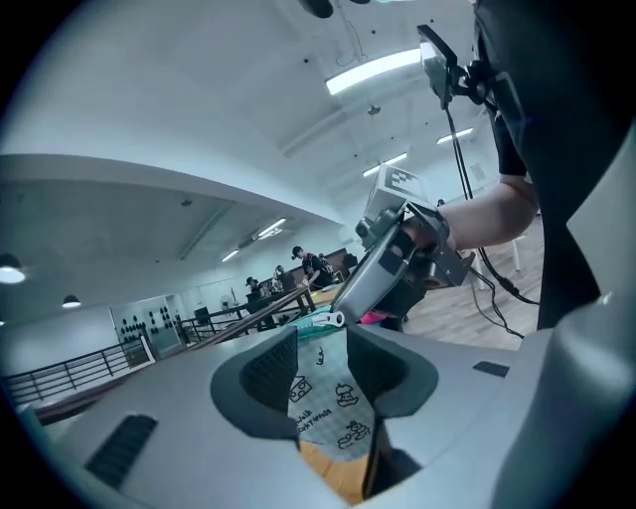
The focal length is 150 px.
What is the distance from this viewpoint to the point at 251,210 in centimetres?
412.4

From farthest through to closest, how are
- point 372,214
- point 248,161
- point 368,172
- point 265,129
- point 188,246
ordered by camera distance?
1. point 188,246
2. point 368,172
3. point 265,129
4. point 248,161
5. point 372,214

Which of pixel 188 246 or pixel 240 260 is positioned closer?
pixel 188 246

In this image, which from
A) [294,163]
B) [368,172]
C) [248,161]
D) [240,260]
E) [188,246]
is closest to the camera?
[248,161]

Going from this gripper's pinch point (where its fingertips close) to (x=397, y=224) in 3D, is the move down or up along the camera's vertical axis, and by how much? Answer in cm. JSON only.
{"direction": "up", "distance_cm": 8.2}

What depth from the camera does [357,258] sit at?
492.3cm

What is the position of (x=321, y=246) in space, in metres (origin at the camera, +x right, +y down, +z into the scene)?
(0.096, -0.244, 5.437)

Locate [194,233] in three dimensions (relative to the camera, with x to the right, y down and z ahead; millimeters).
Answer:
(-3823, -603, 3816)

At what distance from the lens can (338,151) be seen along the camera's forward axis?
3.18 m

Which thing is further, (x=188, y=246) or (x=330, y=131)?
(x=188, y=246)

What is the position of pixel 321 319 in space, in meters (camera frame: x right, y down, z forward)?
(0.002, 0.054, 0.116)

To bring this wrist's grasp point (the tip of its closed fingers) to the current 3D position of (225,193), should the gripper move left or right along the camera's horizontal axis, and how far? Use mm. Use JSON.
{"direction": "left", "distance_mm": 924}

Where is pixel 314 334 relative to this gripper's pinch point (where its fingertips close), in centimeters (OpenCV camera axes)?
(-1.1, 1.3, 0.3)

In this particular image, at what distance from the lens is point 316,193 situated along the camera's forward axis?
3.58 metres

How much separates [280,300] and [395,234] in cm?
139.0

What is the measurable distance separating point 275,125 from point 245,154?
110.1 cm

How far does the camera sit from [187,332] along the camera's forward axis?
3826 millimetres

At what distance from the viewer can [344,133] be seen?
2690 mm

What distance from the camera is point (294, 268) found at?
5.52 meters

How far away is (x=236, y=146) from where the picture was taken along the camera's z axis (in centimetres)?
148.6

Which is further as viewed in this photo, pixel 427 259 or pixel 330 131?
pixel 330 131

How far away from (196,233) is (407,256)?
544.2 cm

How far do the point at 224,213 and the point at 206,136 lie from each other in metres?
2.74

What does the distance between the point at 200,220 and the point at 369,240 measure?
187.14 inches

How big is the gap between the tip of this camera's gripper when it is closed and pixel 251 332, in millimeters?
3133

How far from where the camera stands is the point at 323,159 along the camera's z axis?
130.36 inches

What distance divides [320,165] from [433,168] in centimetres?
344.4
